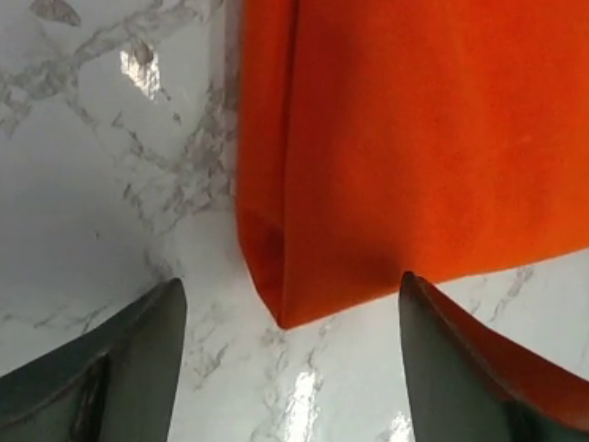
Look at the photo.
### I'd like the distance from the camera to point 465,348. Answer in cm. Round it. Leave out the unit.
10

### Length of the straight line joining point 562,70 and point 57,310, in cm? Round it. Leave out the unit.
14

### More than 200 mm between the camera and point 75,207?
nope

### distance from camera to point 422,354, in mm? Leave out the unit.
123

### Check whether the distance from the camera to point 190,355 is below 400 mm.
yep

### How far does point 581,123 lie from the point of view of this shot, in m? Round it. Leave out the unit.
0.18

